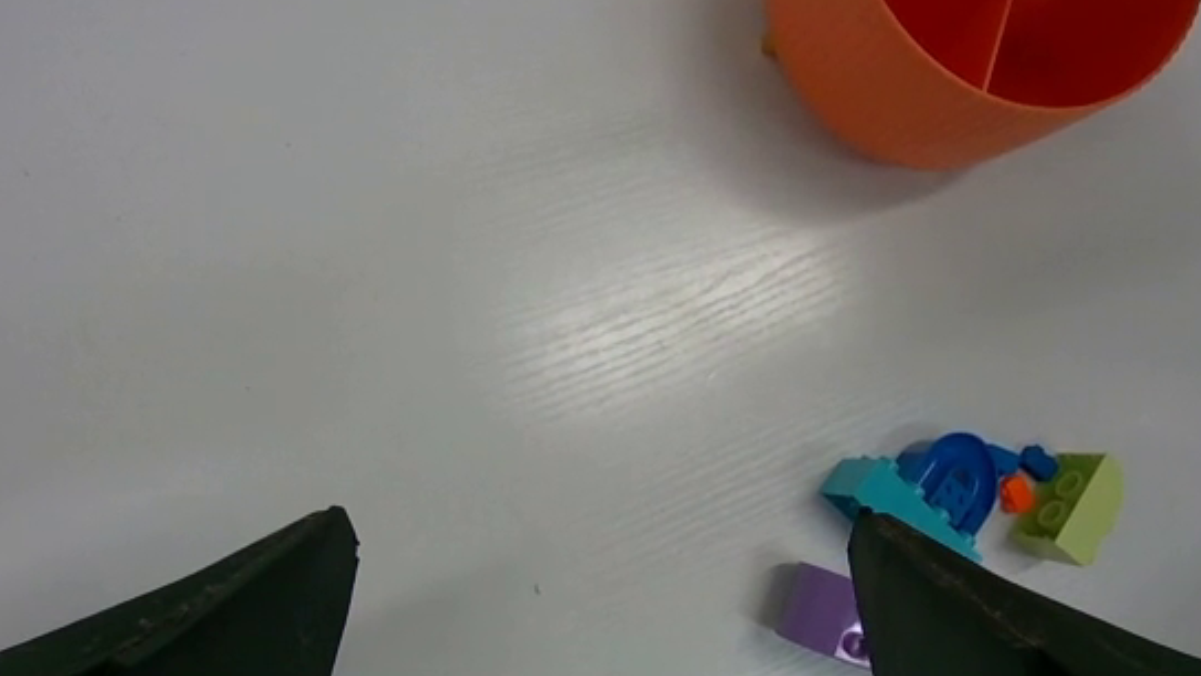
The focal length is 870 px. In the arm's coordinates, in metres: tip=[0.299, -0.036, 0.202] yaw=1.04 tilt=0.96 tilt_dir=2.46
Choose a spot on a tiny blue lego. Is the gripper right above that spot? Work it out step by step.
Tiny blue lego: pixel (1038, 462)
Where the gripper would land: (515, 510)
Gap right in the image ≈ 0.238 m
Gap up in the image ≈ 0.018 m
Image right, in the arm's axes = (cos(yaw), sin(yaw)) = (cos(1.04), sin(1.04)) = (0.506, 0.862)
Image up, in the arm's axes = (-sin(yaw), cos(yaw)) = (-0.862, 0.506)
Move = gap right × image right + gap up × image up = 0.238 × (0.506, 0.862) + 0.018 × (-0.862, 0.506) = (0.105, 0.214) m
New position = tip + move = (0.299, -0.036) + (0.105, 0.214) = (0.404, 0.178) m
Distance to move = √(0.105² + 0.214²) = 0.238 m
Lined up (within 0.02 m)? 0.238 ≥ 0.02, so no
